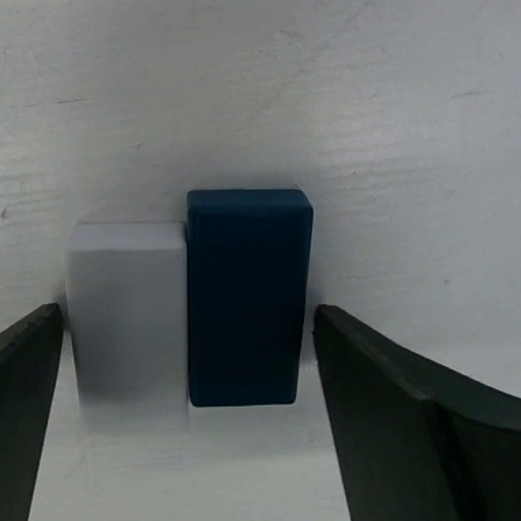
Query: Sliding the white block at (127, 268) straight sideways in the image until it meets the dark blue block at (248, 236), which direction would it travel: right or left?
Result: Right.
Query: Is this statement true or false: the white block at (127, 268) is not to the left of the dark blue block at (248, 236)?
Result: False.
